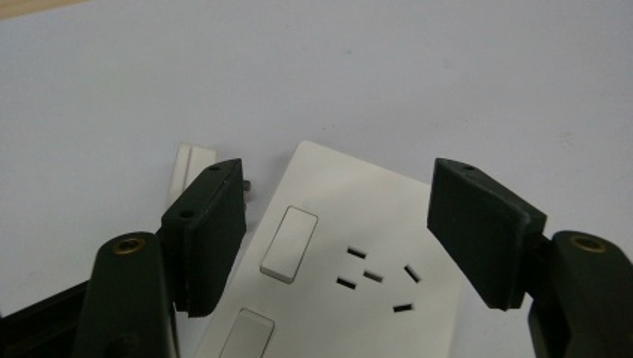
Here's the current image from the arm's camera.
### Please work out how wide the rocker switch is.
1.3cm

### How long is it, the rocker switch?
2.9cm

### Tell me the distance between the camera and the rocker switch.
13.2cm

